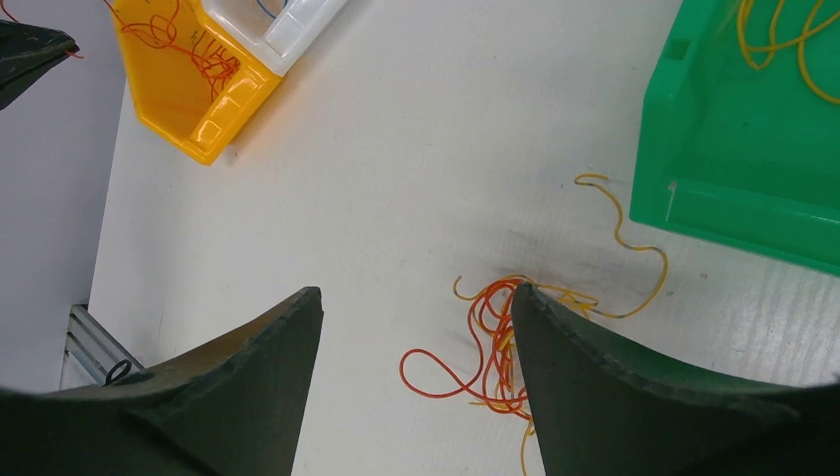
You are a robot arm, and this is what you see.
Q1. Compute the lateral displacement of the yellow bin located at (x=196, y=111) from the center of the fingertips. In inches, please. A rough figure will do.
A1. Left by 9 inches.

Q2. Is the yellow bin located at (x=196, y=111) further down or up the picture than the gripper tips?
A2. Up.

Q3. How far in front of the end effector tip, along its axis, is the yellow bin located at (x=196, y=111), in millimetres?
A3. Approximately 277 millimetres.

